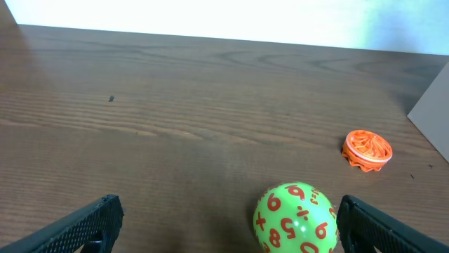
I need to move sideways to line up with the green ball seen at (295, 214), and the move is 0.049m right.
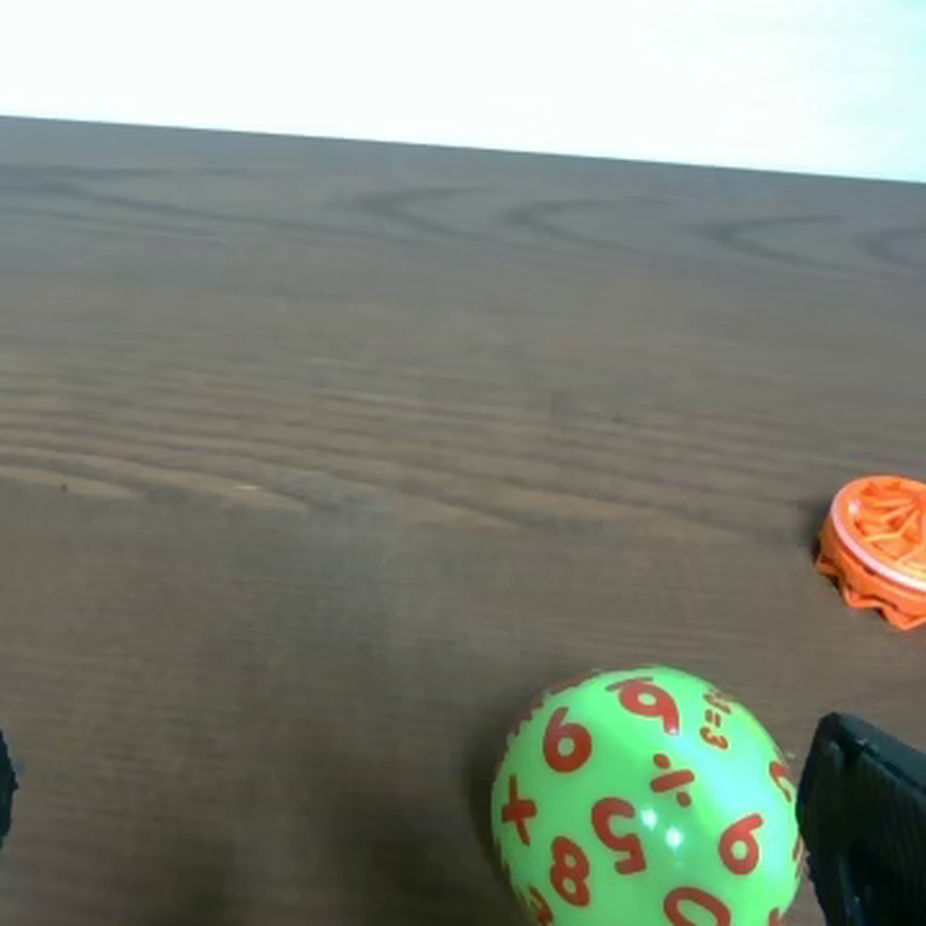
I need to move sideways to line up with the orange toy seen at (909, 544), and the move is 0.166m right.
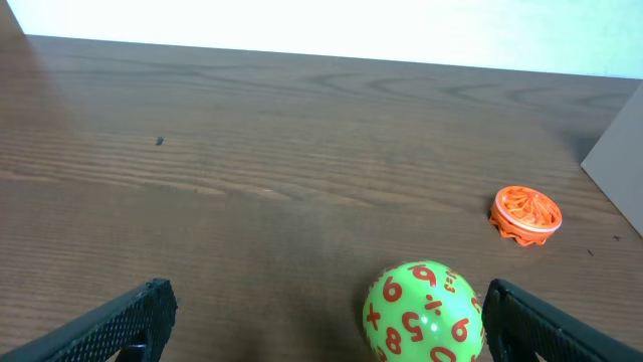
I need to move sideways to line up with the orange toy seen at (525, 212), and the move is 0.166m right.
